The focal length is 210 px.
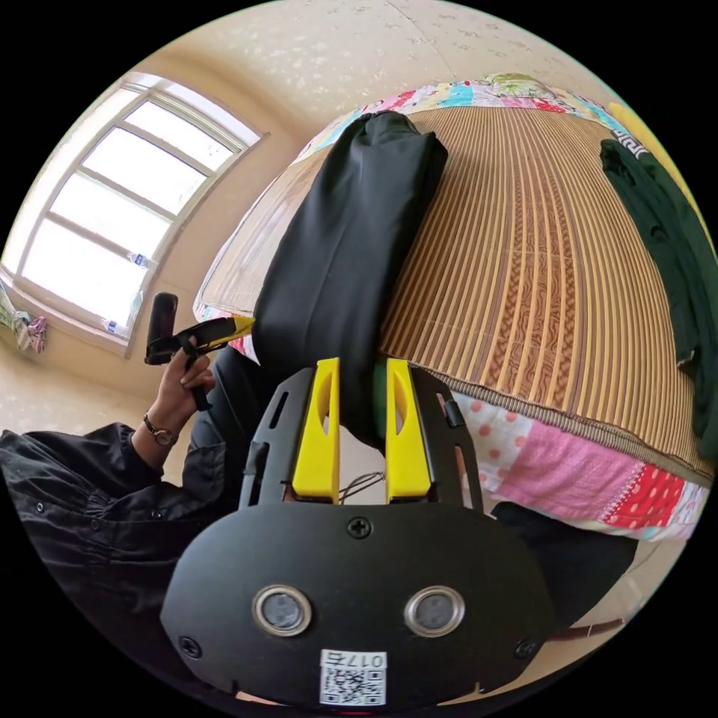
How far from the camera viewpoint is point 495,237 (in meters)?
0.16

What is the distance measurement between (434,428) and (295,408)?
0.187 ft

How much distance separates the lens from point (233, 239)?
736 millimetres

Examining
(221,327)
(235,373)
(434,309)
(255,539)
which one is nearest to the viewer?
(255,539)

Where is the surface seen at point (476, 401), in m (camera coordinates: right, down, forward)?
(0.085, 0.025, 0.136)

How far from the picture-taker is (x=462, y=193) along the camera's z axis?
19.2cm

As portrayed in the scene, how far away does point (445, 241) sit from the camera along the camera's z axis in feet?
0.61

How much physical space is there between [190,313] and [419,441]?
5.071 feet

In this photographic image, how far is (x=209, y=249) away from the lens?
1010 mm

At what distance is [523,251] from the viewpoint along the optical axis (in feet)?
0.45

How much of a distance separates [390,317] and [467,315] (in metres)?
0.07

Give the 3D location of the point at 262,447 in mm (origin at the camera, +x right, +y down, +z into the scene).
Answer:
(-37, 30, 70)

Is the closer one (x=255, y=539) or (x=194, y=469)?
(x=255, y=539)

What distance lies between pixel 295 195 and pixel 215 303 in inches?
16.44

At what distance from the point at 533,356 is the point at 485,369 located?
3.8cm

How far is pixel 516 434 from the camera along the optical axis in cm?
11.4

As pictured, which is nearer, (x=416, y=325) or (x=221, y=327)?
(x=416, y=325)

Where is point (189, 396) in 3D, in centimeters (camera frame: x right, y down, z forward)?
(-24.4, 4.2, 23.9)

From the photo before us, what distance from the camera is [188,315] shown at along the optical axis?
1063 mm

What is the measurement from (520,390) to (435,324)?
86mm

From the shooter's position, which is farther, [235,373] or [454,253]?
[235,373]

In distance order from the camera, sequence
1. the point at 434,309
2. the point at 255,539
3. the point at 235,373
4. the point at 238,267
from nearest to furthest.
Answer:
the point at 255,539 → the point at 434,309 → the point at 235,373 → the point at 238,267

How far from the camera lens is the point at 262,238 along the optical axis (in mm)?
492
